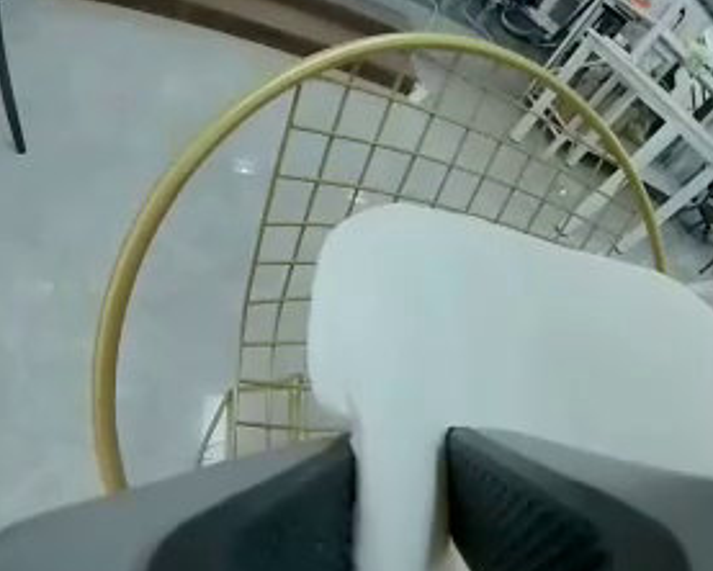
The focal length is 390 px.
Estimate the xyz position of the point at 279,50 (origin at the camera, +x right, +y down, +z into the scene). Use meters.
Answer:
(-0.358, -1.028, 1.531)

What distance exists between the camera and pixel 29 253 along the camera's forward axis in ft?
2.33

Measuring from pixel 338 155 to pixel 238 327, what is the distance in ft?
2.44

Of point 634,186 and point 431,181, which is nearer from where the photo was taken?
point 634,186

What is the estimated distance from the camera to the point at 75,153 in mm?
878

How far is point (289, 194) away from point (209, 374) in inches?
22.47

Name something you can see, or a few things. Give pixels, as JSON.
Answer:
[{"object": "white cushion", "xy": [554, 353]}]

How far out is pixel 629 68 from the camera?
1274mm

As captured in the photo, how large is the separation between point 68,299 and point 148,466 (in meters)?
0.36

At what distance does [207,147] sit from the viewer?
0.647 ft

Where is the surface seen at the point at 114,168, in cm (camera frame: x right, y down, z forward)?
(-63.0, -29.0, 90.5)

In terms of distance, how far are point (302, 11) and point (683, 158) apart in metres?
3.68

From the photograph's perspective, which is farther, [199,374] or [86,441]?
[199,374]

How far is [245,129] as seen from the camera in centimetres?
117.7

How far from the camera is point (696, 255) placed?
2.49m

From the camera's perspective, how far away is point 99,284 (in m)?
0.75

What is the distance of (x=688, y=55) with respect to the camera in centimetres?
117.9

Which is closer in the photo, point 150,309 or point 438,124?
point 150,309
